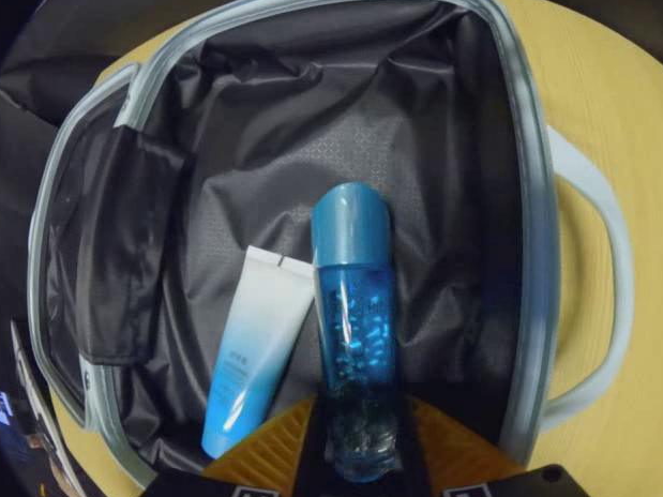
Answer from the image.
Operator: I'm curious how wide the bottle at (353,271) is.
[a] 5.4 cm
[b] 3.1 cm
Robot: b
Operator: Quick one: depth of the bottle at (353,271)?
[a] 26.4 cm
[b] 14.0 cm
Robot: b
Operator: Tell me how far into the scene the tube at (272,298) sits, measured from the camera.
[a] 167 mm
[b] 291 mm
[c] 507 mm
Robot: a
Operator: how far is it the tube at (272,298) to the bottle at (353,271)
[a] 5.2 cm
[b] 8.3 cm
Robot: a
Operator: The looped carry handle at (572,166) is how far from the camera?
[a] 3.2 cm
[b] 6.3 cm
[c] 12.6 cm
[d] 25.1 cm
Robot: c
